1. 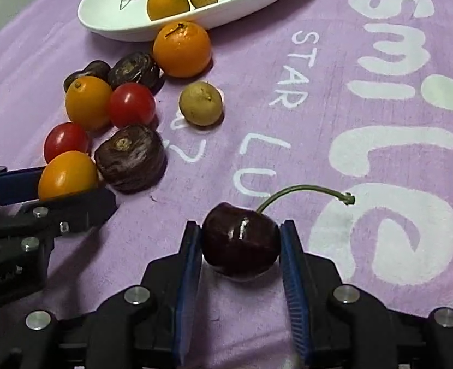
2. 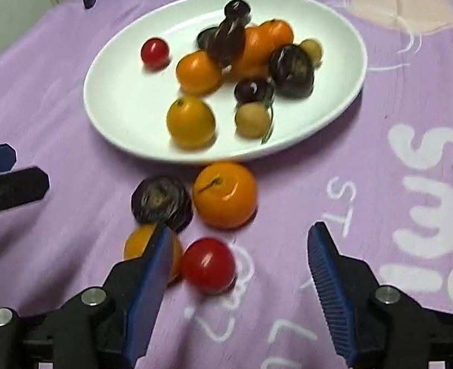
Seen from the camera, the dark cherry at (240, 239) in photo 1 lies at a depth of 114 mm.
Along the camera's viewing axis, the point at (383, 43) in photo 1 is 195 mm out.
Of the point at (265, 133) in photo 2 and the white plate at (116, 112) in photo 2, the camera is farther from the white plate at (116, 112) in photo 2.
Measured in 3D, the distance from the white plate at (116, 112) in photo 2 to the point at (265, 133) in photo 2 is 135 mm.
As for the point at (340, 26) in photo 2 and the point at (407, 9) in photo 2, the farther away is the point at (407, 9) in photo 2.
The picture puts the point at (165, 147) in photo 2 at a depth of 254 mm.
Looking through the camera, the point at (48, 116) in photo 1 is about 247 mm away.
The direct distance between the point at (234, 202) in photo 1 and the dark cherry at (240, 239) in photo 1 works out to 48 mm.
